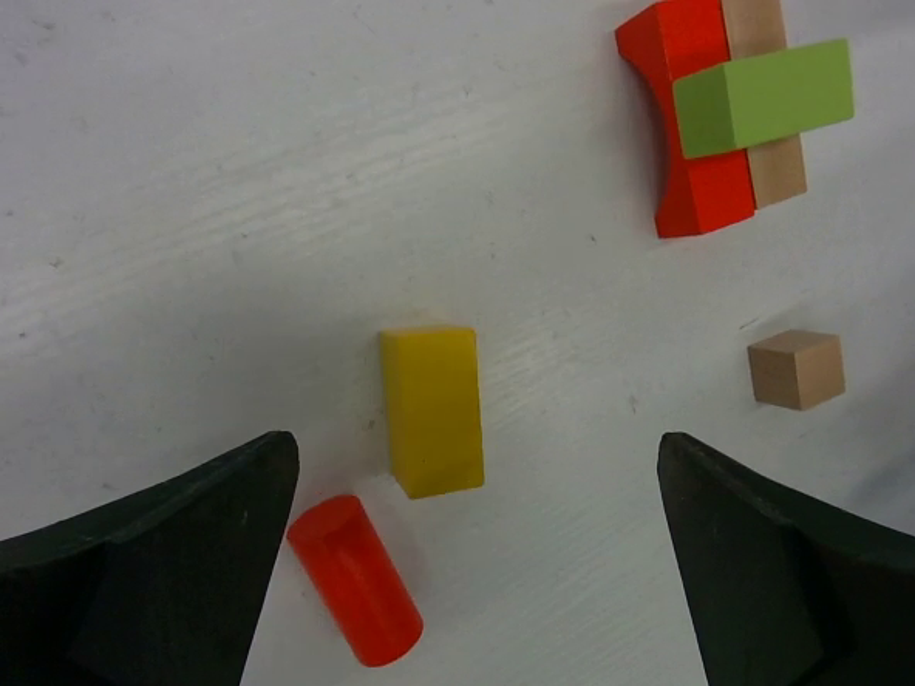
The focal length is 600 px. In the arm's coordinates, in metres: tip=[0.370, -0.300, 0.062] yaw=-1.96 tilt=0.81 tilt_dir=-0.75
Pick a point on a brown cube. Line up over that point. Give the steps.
Brown cube: at (798, 371)
Where the gripper would land: (426, 440)
Error right in the picture ≈ 0.158 m
Error up in the picture ≈ 0.018 m
Picture right, in the arm's axes = (cos(yaw), sin(yaw)) = (cos(-1.96), sin(-1.96)) = (-0.379, -0.925)
Picture up, in the arm's axes = (-sin(yaw), cos(yaw)) = (0.925, -0.379)
Move = error right * picture right + error up * picture up = 0.158 * (-0.379, -0.925) + 0.018 * (0.925, -0.379) = (-0.043, -0.153) m
Target = tip + move = (0.370, -0.300) + (-0.043, -0.153) = (0.327, -0.453) m
Length of the move = sqrt((-0.043)^2 + (-0.153)^2) = 0.159 m
Already lined up (within 0.02 m)? 0.159 >= 0.02, so no
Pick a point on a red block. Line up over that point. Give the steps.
Red block: at (334, 539)
Where the gripper would land: (426, 440)
Error right in the picture ≈ -0.028 m
Error up in the picture ≈ -0.030 m
Picture right, in the arm's axes = (cos(yaw), sin(yaw)) = (cos(-1.96), sin(-1.96)) = (-0.379, -0.925)
Picture up, in the arm's axes = (-sin(yaw), cos(yaw)) = (0.925, -0.379)
Move = error right * picture right + error up * picture up = -0.028 * (-0.379, -0.925) + (-0.030) * (0.925, -0.379) = (-0.017, 0.037) m
Target = tip + move = (0.370, -0.300) + (-0.017, 0.037) = (0.353, -0.263) m
Length of the move = sqrt((-0.017)^2 + 0.037^2) = 0.041 m
Already lined up (within 0.02 m)? 0.041 >= 0.02, so no
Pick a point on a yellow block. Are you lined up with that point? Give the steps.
Yellow block: at (427, 362)
Where the gripper would land: (426, 440)
Error right in the picture ≈ 0.001 m
Error up in the picture ≈ 0.025 m
Picture right, in the arm's axes = (cos(yaw), sin(yaw)) = (cos(-1.96), sin(-1.96)) = (-0.379, -0.925)
Picture up, in the arm's axes = (-sin(yaw), cos(yaw)) = (0.925, -0.379)
Move = error right * picture right + error up * picture up = 0.001 * (-0.379, -0.925) + 0.025 * (0.925, -0.379) = (0.023, -0.010) m
Target = tip + move = (0.370, -0.300) + (0.023, -0.010) = (0.393, -0.310) m
Length of the move = sqrt(0.023^2 + (-0.010)^2) = 0.025 m
Lined up (within 0.02 m)? 0.025 >= 0.02, so no
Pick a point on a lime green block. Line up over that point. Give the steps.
Lime green block: at (750, 101)
Where the gripper would land: (426, 440)
Error right in the picture ≈ 0.097 m
Error up in the picture ≈ 0.108 m
Picture right, in the arm's axes = (cos(yaw), sin(yaw)) = (cos(-1.96), sin(-1.96)) = (-0.379, -0.925)
Picture up, in the arm's axes = (-sin(yaw), cos(yaw)) = (0.925, -0.379)
Move = error right * picture right + error up * picture up = 0.097 * (-0.379, -0.925) + 0.108 * (0.925, -0.379) = (0.063, -0.131) m
Target = tip + move = (0.370, -0.300) + (0.063, -0.131) = (0.433, -0.431) m
Length of the move = sqrt(0.063^2 + (-0.131)^2) = 0.145 m
Already lined up (within 0.02 m)? 0.145 >= 0.02, so no
